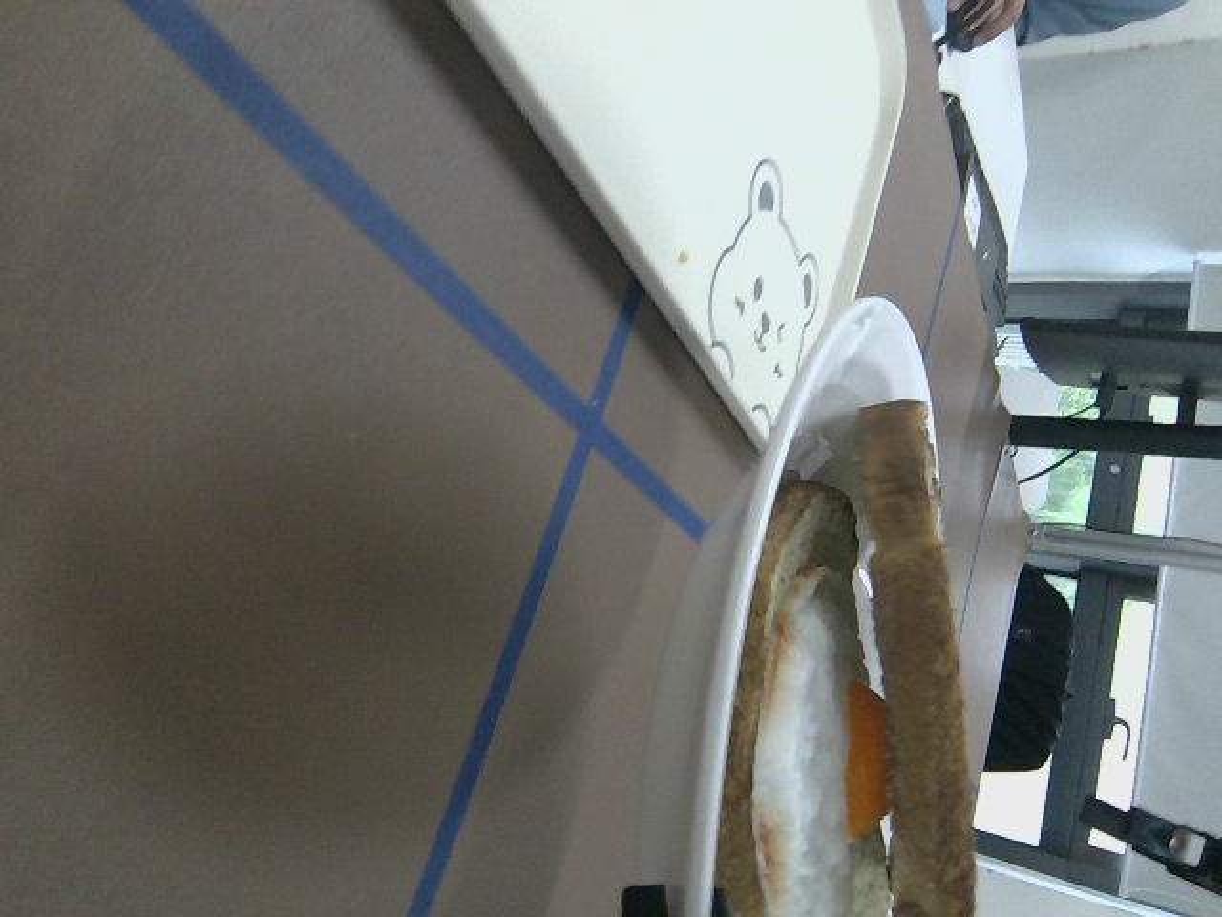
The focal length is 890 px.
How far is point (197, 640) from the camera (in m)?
0.183
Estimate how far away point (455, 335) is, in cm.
23.9
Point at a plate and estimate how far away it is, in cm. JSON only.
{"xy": [867, 362], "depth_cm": 21.2}
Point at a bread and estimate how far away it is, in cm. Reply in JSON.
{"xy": [913, 612], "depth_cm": 19.3}
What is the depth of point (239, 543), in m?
0.189
